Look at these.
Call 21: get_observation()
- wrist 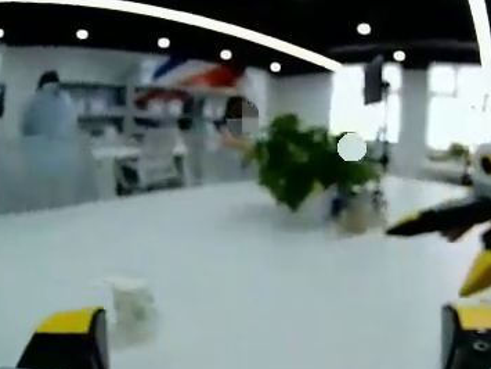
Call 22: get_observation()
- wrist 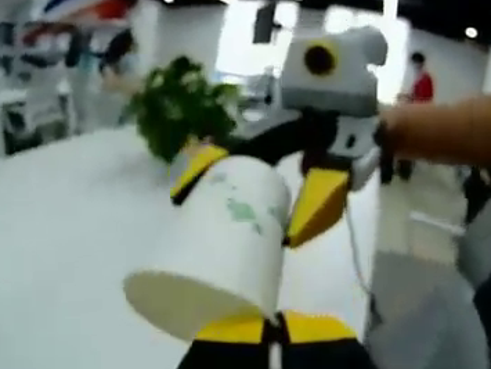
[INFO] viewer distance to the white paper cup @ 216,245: 0.11 m.
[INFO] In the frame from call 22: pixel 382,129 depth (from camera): 0.21 m.
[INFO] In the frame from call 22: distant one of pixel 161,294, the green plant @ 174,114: The green plant @ 174,114.
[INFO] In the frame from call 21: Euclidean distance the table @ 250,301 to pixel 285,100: 6.58 m.
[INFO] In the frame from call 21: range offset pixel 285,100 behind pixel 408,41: 2.61 m.
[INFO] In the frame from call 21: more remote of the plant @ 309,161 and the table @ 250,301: The plant.
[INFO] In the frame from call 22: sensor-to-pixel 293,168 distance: 1.05 m.
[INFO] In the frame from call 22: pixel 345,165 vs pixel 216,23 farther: Pixel 216,23.
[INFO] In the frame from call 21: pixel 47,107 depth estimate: 1.83 m.
